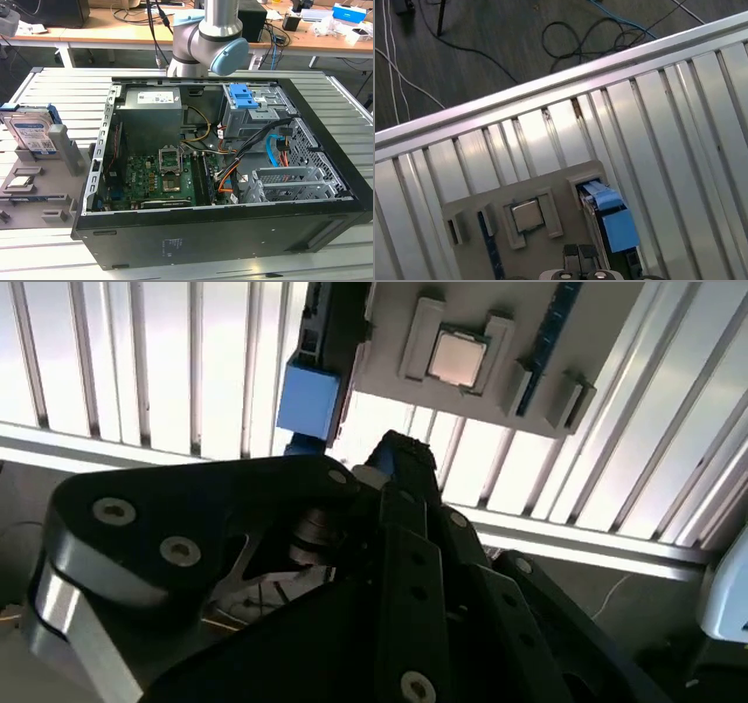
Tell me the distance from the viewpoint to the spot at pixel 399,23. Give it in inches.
47.9
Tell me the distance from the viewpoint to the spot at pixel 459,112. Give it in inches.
13.9
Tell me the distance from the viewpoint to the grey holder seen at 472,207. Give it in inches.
13.2
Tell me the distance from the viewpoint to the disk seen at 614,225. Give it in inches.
7.5
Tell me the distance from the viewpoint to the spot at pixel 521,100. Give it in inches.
14.4
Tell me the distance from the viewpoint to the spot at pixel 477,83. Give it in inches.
47.5
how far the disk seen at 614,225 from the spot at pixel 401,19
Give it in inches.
54.8
